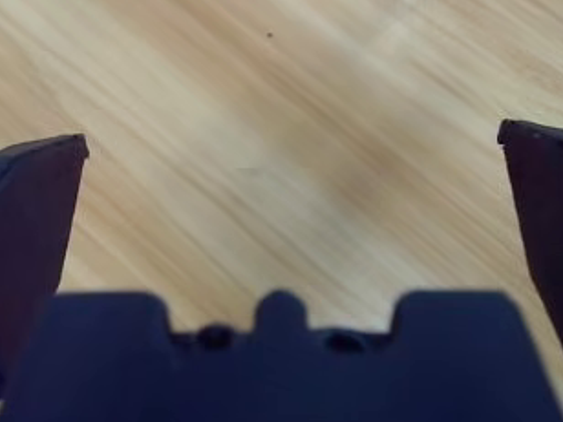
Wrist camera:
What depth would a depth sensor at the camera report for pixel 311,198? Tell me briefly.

I'd estimate 0.33 meters.

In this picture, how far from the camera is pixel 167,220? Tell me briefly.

Estimated at 0.33 meters.

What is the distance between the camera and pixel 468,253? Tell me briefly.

I'd estimate 0.32 meters.

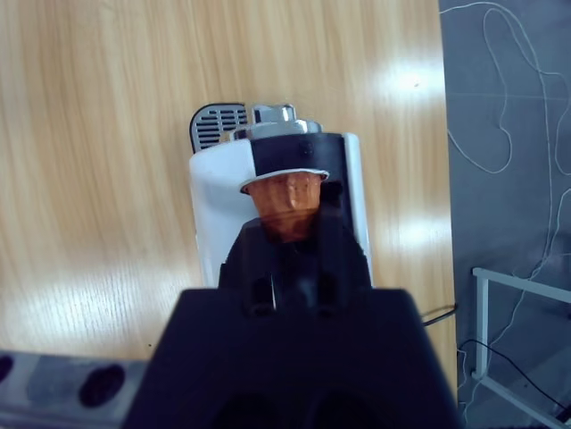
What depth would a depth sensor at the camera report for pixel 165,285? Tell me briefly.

I'd estimate 0.31 meters.

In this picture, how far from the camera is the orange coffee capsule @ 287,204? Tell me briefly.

Estimated at 0.10 meters.

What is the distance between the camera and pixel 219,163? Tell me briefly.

I'd estimate 0.12 meters.

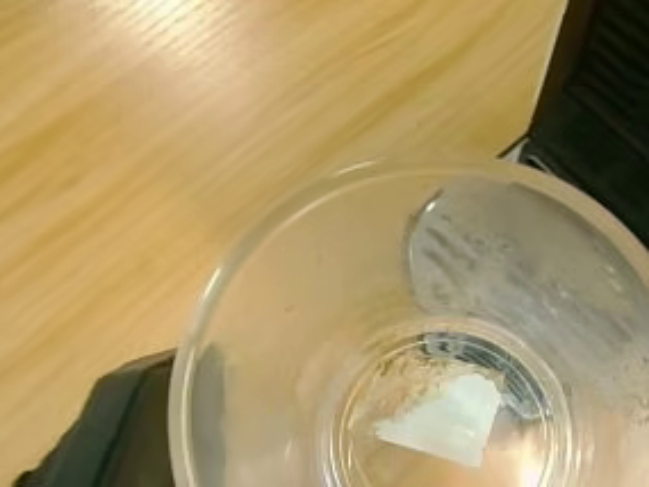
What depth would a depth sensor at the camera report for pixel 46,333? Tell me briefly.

I'd estimate 0.24 meters.

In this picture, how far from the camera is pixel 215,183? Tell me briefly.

Estimated at 0.27 meters.

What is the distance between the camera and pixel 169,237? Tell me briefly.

I'd estimate 0.26 meters.

